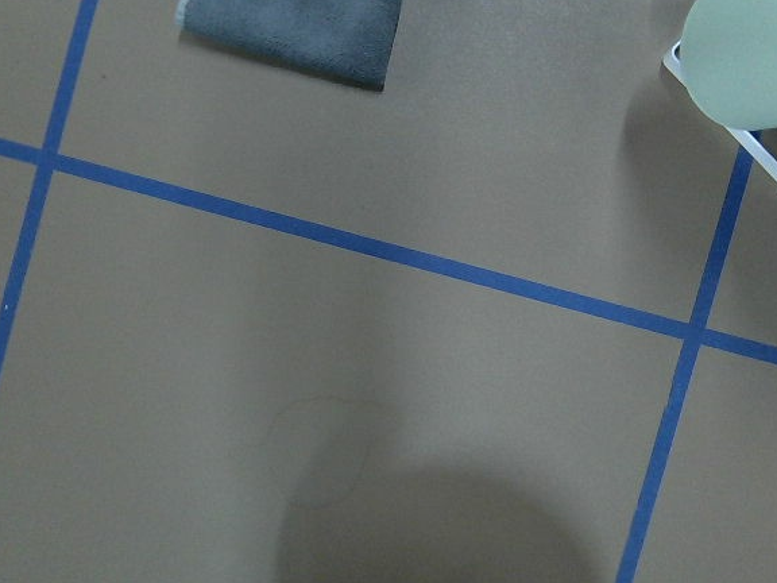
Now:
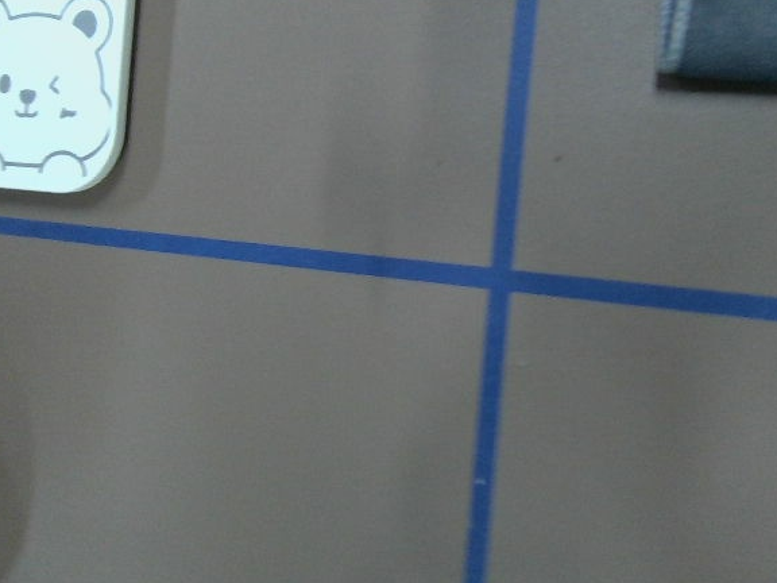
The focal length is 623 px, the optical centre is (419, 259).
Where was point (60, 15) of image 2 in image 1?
out of view
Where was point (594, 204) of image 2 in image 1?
[122, 114]
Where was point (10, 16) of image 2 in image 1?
out of view
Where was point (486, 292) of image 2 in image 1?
[34, 167]
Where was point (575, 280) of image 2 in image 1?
[100, 167]
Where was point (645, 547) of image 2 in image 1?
[116, 365]
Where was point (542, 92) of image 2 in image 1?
[100, 24]
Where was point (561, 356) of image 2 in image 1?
[81, 222]
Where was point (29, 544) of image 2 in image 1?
out of view
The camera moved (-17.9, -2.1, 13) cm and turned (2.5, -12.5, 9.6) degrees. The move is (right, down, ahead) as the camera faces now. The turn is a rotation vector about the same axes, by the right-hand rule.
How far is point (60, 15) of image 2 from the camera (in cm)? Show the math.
In image 1: out of view, so can't triangulate
Estimated depth ≈ 34.8 cm
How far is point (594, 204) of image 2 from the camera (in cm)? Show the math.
In image 1: (122, 114)
Lens distortion: small
Corrected for the turn = (122, 114) rotated by (-2.5, 12.5, -9.6) degrees = (261, 189)
Shift in x = 261 − 594 = -333 px
Pixels from centre = 261 − 419 = -158 px
Depth = (focal length × move right − pixels from centre × move ahead) ÷ shift = (623 × (-17.9) − (-158) × 13) ÷ (-333) = (-11151.7 − (-2054)) ÷ (-333) = -9097.7 ÷ (-333) = 27.3 cm
